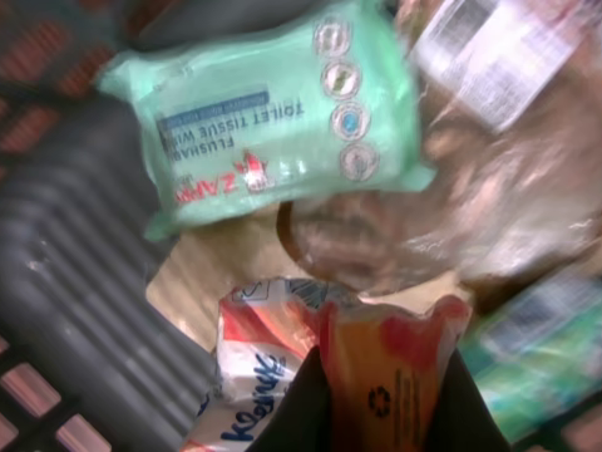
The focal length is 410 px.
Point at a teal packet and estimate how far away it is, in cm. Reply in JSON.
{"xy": [277, 108], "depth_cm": 14.4}
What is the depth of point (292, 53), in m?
0.141
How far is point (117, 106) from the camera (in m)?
0.178
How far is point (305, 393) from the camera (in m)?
0.069
